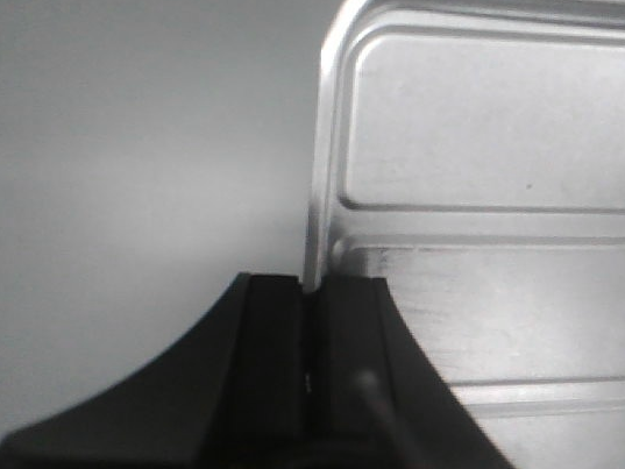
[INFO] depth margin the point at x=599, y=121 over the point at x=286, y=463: 55 millimeters
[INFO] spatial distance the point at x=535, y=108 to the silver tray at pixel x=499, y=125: 9 millimeters
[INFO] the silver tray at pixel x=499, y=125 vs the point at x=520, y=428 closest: The silver tray at pixel x=499, y=125
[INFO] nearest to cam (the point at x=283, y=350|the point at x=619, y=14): The point at x=283, y=350
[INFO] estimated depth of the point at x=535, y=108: 131 millimeters
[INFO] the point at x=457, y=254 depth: 140 millimeters
